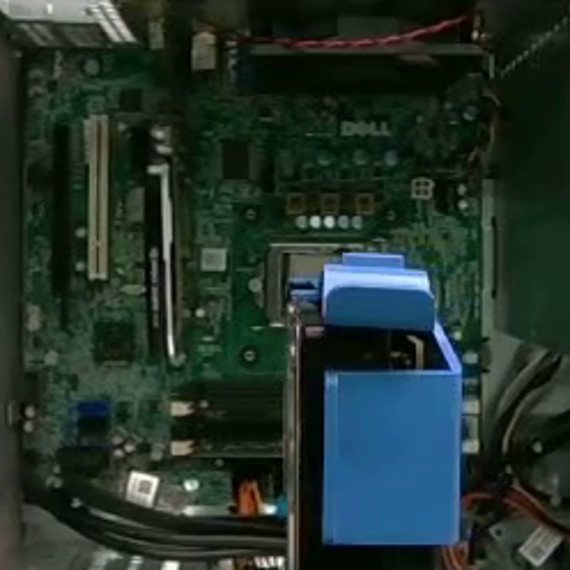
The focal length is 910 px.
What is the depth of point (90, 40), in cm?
45.2
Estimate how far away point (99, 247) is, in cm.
46.7
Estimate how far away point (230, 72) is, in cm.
48.1
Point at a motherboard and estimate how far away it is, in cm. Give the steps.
Pixel: (201, 166)
Endpoints: (27, 247), (482, 250)
Apparent size = sqrt((482 - 27)^2 + (250 - 247)^2) = 455 px
True size: about 24.2 cm
Depth = focal length * true size / apparent size = 910 * 24.2 / 455 = 48.4 cm
